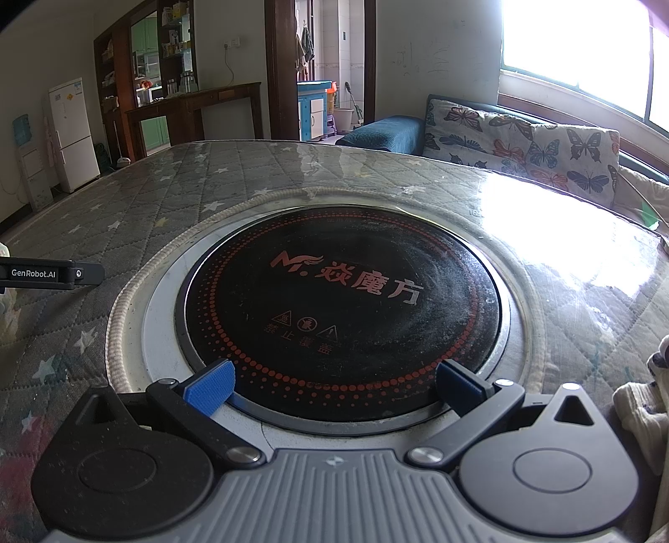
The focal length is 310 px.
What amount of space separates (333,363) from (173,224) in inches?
9.13

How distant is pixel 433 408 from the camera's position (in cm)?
14.0

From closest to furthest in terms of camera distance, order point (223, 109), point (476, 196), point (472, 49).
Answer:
1. point (476, 196)
2. point (472, 49)
3. point (223, 109)

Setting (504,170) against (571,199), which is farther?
(504,170)

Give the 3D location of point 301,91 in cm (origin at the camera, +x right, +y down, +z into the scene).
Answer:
(-31.5, -183.3, 245.1)

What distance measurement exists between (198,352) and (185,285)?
71 millimetres

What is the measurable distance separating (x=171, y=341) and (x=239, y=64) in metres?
2.593

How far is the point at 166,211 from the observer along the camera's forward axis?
31.2cm

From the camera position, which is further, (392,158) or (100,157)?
(100,157)

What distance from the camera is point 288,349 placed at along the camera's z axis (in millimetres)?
171

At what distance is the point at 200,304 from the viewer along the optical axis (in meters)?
0.199

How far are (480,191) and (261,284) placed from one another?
303 millimetres

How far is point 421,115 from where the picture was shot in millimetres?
1650

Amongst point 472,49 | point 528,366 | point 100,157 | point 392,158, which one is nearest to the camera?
point 528,366

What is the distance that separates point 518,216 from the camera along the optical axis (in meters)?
0.304

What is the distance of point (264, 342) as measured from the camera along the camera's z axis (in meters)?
0.175

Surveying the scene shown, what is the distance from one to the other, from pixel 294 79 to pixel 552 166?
1957 mm

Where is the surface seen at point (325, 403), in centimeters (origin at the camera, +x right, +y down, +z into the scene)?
(-0.5, 5.5, 14.4)

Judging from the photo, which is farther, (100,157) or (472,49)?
(100,157)

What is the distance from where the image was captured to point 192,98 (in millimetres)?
1486

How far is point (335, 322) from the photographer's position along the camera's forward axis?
7.38 inches

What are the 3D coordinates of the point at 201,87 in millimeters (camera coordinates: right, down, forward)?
(-1177, -1777, 2132)

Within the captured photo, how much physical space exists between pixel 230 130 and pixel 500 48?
2089 mm
